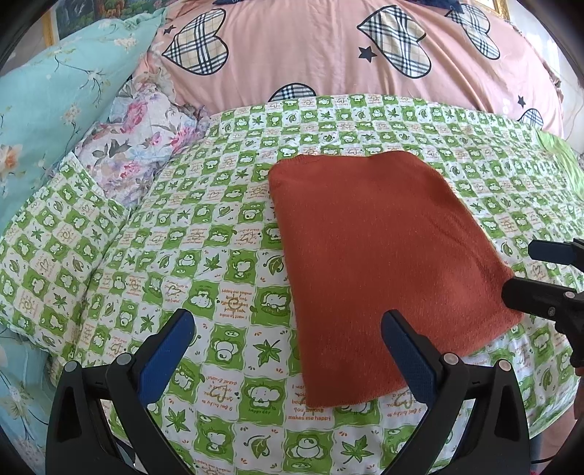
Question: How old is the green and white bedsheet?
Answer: Can't tell from the photo.

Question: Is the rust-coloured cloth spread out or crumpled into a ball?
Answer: It is spread out flat on the bed.

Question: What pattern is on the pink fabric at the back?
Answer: It has plaid heart shapes and small dark stars on it.

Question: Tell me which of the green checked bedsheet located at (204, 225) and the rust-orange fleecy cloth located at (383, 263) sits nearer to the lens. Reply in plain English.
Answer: Looks like the rust-orange fleecy cloth.

